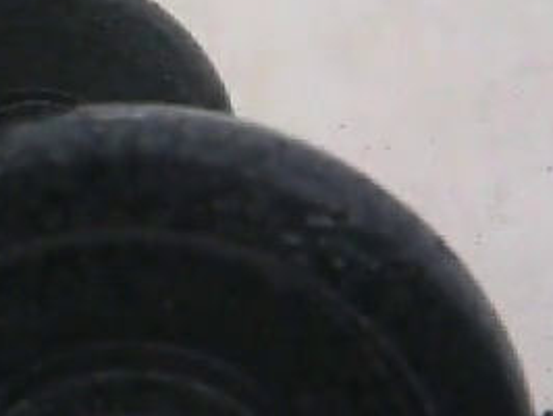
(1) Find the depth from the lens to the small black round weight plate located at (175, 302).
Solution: In camera coordinates, the small black round weight plate located at (175, 302) has a depth of 91 millimetres.
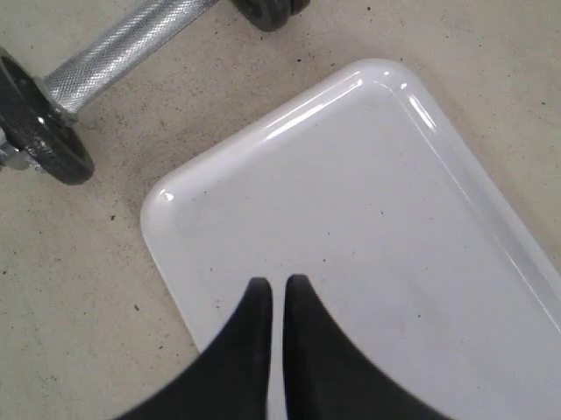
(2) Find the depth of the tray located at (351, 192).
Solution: In camera coordinates, the tray located at (351, 192) has a depth of 266 millimetres.
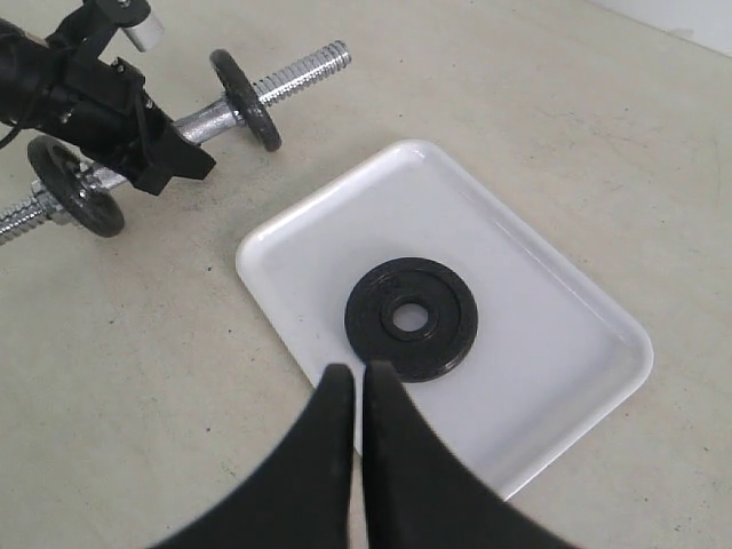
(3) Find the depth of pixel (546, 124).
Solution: In camera coordinates, pixel (546, 124) has a depth of 490 millimetres.
